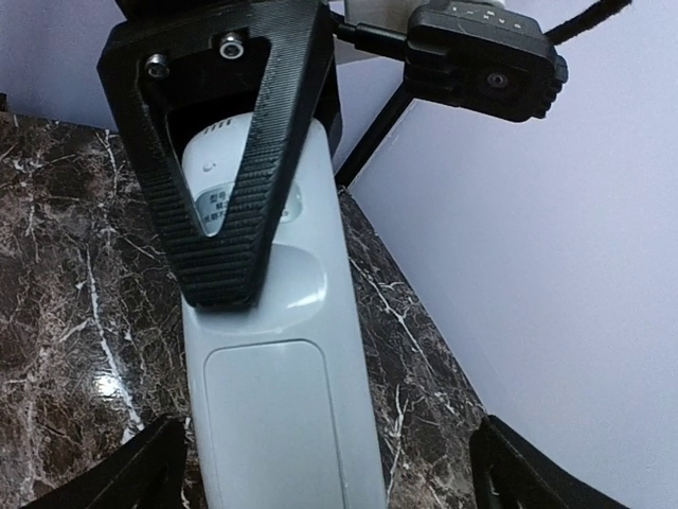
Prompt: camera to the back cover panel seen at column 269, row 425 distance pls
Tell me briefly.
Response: 7.0 cm or so.

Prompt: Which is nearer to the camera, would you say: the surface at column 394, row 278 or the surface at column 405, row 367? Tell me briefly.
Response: The surface at column 405, row 367.

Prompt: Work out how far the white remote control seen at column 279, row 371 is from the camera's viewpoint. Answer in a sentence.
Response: The white remote control seen at column 279, row 371 sits about 7.3 cm away.

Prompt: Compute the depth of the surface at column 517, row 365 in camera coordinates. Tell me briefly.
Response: 51.3 cm or so.

